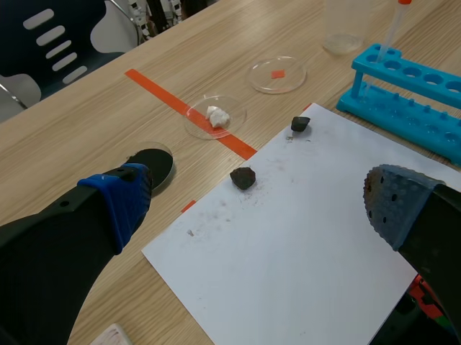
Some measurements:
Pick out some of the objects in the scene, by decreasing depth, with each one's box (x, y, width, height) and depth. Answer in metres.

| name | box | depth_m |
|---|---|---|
| black chair | [0, 0, 123, 100] | 0.996 |
| orange tape strip | [272, 70, 13, 9] | 0.449 |
| clear petri dish | [247, 56, 60, 38] | 0.447 |
| clear plastic cup | [323, 0, 48, 55] | 0.430 |
| clear petri dish | [184, 95, 62, 44] | 0.406 |
| white rock | [207, 106, 23, 22] | 0.390 |
| orange tape strip | [125, 69, 131, 91] | 0.377 |
| clear petri dish | [114, 142, 62, 55] | 0.370 |
| dark brown rock | [291, 116, 19, 16] | 0.356 |
| blue test tube rack | [337, 45, 124, 120] | 0.326 |
| dark brown rock | [230, 167, 26, 23] | 0.321 |
| white paper sheet | [143, 104, 318, 241] | 0.273 |

